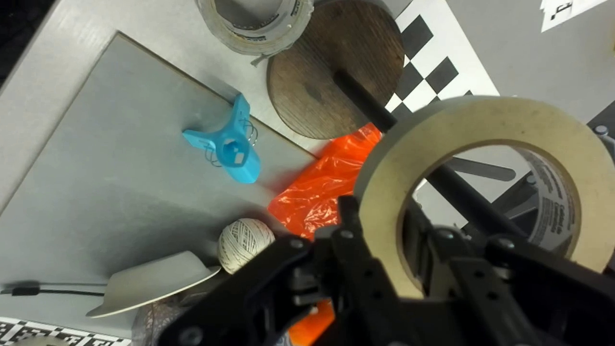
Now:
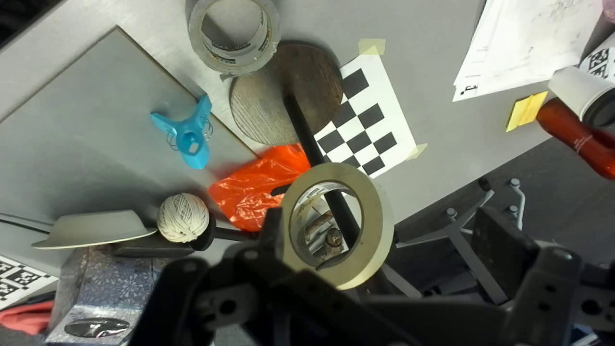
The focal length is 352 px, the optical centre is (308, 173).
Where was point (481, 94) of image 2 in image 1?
[578, 13]
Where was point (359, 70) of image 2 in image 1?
[418, 17]
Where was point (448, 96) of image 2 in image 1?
[535, 26]
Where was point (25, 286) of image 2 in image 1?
out of view
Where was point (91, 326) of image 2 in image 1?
out of view
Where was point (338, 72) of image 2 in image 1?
[394, 25]
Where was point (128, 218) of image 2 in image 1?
[186, 261]
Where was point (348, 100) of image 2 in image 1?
[410, 61]
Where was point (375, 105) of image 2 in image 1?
[445, 60]
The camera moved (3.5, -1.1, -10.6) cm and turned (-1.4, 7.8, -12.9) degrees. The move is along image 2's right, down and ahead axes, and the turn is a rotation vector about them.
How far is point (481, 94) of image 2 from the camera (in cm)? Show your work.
Same point in image 1: (578, 13)
Lens distortion: small
Corrected for the turn = (578, 13) rotated by (1.4, -7.8, 12.9) degrees = (537, 72)
Parallax in x = 537 − 481 = 56 px
Pixels from centre = 537 − 308 = 229 px
Depth = (focal length × move right − pixels from centre × move ahead) ÷ parallax = (352 × 3.5 − 229 × (-10.6)) ÷ 56 = (1232 − (-2427.4)) ÷ 56 = 3659.4 ÷ 56 = 65.3 cm
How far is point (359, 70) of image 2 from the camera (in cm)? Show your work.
Same point in image 1: (418, 17)
Lens distortion: small
Corrected for the turn = (418, 17) rotated by (1.4, -7.8, 12.9) degrees = (400, 35)
Parallax in x = 400 − 359 = 41 px
Pixels from centre = 400 − 308 = 92 px
Depth = (focal length × move right − pixels from centre × move ahead) ÷ parallax = (352 × 3.5 − 92 × (-10.6)) ÷ 41 = (1232 − (-975.2)) ÷ 41 = 2207.2 ÷ 41 = 53.8 cm
